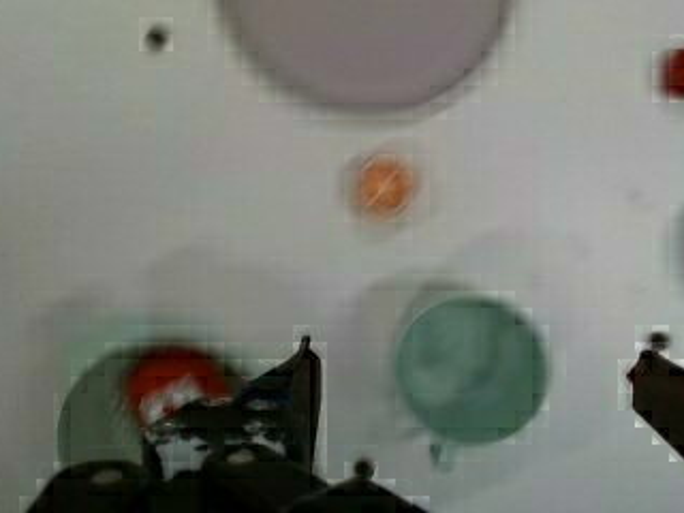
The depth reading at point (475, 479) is 0.551 metres.
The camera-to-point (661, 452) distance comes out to 0.541 metres.
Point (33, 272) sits 0.539 metres from the camera.
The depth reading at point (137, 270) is 0.538 metres.
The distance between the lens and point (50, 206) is 0.537 metres.
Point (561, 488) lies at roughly 0.550 metres from the camera.
